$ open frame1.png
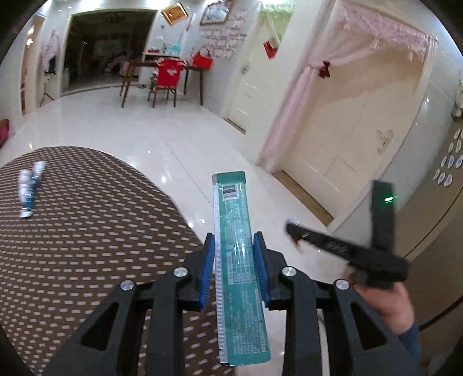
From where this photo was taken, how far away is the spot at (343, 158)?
about 1.47 m

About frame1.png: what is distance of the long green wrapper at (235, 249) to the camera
about 0.11 m

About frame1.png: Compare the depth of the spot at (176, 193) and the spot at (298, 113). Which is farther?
the spot at (298, 113)

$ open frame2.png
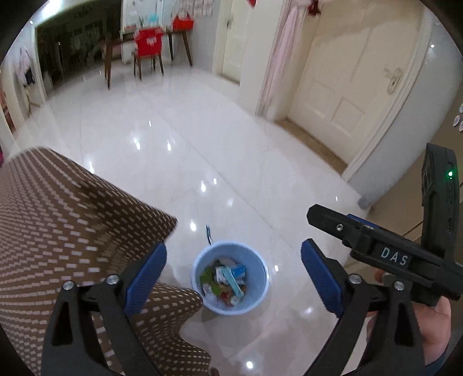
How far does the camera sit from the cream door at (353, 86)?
about 1.04 m

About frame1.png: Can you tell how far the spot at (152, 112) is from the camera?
about 2.30 m

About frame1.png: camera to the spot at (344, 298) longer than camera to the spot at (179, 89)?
no

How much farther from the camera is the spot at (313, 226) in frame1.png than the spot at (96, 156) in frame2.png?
0.40 m

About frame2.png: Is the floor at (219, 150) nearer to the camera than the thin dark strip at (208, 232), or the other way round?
the thin dark strip

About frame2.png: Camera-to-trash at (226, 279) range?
about 0.65 m

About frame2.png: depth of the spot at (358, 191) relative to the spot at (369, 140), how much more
about 0.24 m

